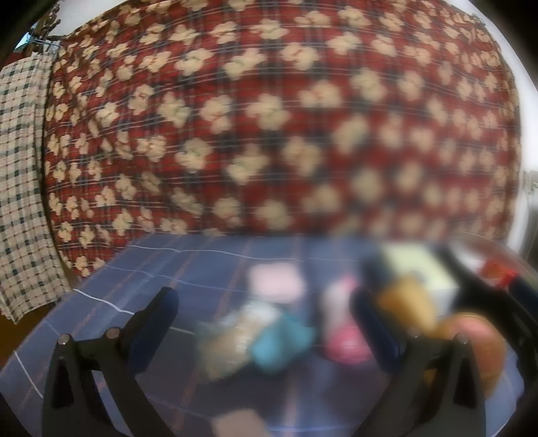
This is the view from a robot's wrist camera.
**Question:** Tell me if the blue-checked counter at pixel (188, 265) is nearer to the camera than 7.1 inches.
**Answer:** No

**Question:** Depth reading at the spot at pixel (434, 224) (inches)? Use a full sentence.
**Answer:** Judging by eye, the spot at pixel (434, 224) is 16 inches from the camera.

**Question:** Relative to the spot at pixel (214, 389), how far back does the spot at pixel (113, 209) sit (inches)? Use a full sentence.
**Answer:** From the viewpoint, the spot at pixel (113, 209) is farther than the spot at pixel (214, 389) by approximately 13 inches.

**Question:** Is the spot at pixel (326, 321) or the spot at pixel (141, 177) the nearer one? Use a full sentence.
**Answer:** When the spot at pixel (326, 321) and the spot at pixel (141, 177) are compared by distance to the camera, the closer is the spot at pixel (326, 321).

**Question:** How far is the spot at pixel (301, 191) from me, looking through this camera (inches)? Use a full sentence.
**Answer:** The range from the camera to the spot at pixel (301, 191) is 15 inches.

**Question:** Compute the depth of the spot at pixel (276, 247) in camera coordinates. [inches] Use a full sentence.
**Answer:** The depth at the spot at pixel (276, 247) is 16 inches.

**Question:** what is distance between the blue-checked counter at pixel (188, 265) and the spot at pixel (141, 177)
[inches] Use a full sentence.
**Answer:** A string stretched from the blue-checked counter at pixel (188, 265) to the spot at pixel (141, 177) would measure 10 inches.

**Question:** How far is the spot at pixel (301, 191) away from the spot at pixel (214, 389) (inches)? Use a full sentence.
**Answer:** Taking depth into account, the spot at pixel (301, 191) and the spot at pixel (214, 389) are 14 inches apart.

